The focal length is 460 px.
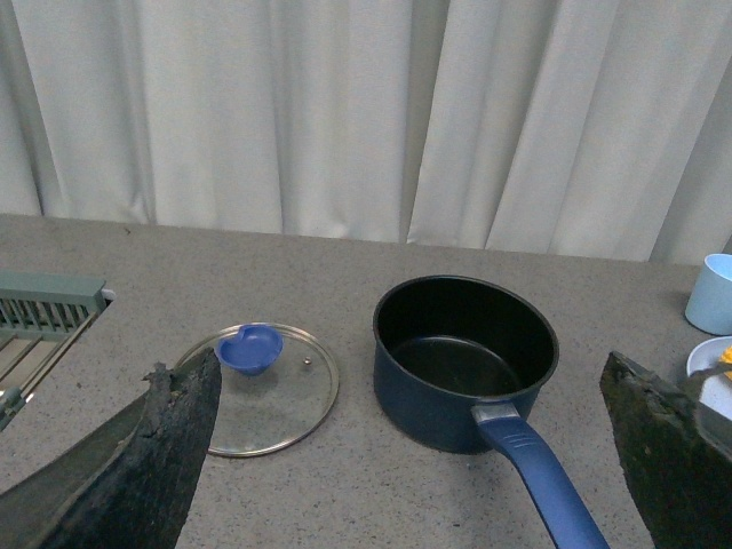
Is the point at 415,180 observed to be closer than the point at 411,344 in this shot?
No

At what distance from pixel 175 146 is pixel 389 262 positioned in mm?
352

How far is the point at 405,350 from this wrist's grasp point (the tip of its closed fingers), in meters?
0.413

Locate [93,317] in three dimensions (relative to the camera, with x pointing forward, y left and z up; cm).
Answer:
(58.1, 34.9, -4.6)

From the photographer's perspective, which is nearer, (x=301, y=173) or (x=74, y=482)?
(x=74, y=482)

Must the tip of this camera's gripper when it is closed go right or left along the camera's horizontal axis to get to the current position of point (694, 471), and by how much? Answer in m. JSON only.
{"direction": "right", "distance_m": 0.044}

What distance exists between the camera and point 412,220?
694 millimetres

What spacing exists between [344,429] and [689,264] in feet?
2.124

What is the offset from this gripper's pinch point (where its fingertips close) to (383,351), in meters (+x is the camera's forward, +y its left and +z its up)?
(0.292, -0.007, -0.039)

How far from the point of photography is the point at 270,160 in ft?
2.165

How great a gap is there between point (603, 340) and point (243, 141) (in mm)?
545

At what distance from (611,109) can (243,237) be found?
1.814 feet

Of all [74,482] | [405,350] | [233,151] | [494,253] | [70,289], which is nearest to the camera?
[74,482]

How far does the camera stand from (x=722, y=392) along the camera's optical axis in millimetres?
484

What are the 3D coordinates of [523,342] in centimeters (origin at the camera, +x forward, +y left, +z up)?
(46.1, -16.0, -6.1)

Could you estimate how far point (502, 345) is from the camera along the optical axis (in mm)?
491

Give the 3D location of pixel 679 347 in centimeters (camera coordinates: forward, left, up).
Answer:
(55.6, -38.7, -8.0)

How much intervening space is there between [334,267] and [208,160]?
0.241 metres

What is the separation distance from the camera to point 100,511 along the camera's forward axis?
6.2cm

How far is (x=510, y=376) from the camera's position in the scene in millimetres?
481

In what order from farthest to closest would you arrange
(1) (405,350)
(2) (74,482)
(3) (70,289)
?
(3) (70,289)
(1) (405,350)
(2) (74,482)

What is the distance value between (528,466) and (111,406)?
1.224 ft

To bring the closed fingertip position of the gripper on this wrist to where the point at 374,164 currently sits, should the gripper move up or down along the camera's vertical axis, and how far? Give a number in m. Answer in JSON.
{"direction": "up", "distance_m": 0.187}

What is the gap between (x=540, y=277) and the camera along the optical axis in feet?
2.189

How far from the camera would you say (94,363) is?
18.73 inches

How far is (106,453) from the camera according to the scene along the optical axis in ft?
0.220

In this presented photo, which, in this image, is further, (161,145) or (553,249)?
(553,249)
